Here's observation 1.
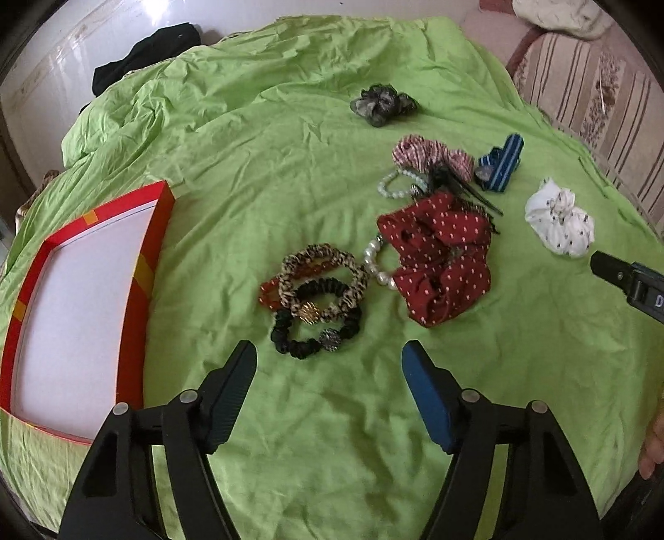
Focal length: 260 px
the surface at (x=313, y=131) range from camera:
0.312 meters
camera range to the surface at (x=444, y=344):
0.143 meters
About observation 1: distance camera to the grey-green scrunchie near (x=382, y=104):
0.310 meters
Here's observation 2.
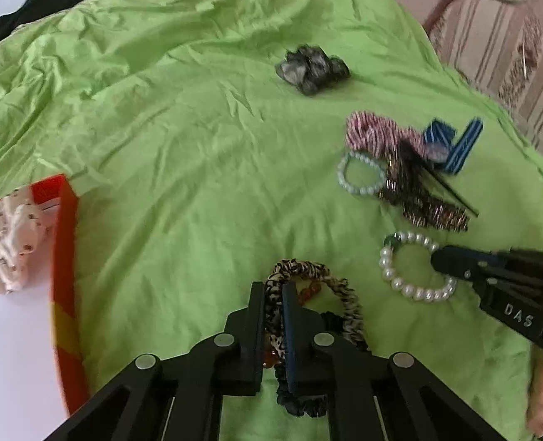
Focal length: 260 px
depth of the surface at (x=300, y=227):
0.172 meters
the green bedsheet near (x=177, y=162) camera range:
0.201 meters
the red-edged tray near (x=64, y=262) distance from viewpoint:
0.125 meters
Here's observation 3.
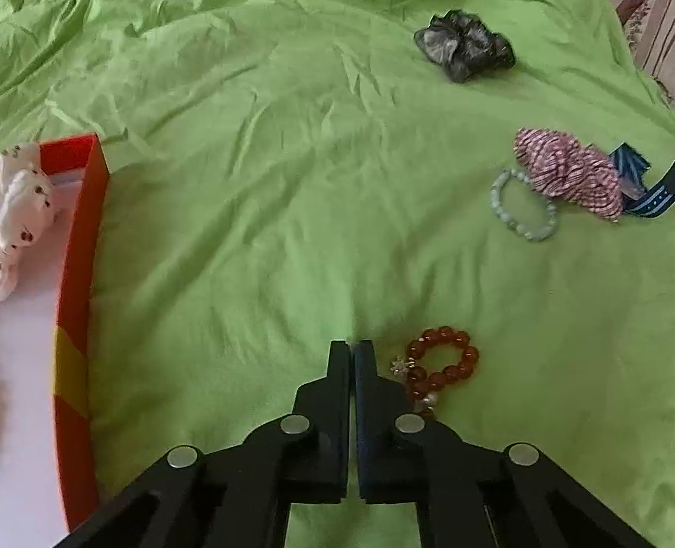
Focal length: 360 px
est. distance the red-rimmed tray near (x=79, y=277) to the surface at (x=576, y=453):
0.224 meters
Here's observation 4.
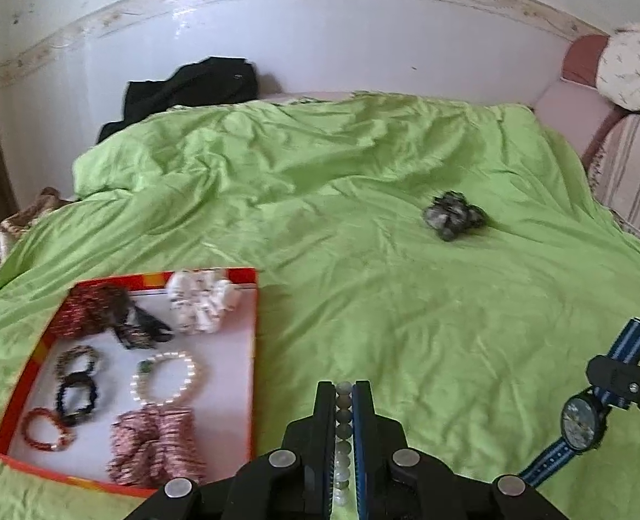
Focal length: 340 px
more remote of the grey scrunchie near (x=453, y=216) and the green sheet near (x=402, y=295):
the grey scrunchie
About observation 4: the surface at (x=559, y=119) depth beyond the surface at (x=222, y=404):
0.418 meters
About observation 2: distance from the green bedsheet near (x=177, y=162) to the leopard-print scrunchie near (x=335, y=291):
0.159 meters
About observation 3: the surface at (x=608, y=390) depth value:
0.138 meters
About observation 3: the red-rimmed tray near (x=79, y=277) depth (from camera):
0.123 meters
